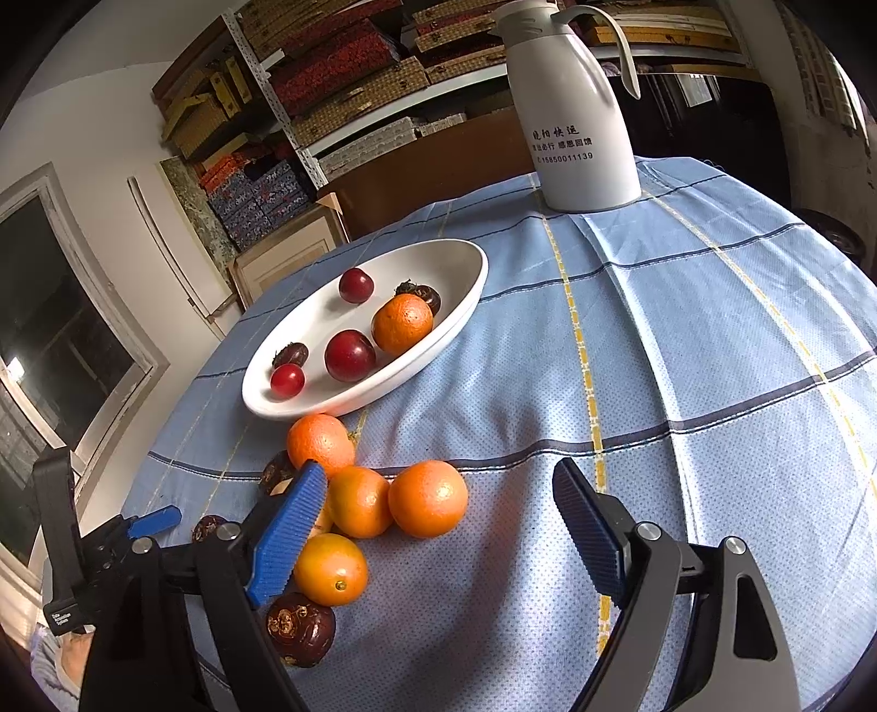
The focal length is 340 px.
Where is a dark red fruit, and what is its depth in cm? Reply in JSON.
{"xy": [348, 357], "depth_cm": 23.6}
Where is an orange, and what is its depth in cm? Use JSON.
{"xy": [431, 495], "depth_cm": 13.8}
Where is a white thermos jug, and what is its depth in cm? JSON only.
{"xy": [570, 117], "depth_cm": 27.8}
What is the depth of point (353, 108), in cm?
89.6
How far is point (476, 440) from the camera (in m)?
0.187
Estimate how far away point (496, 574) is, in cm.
12.5
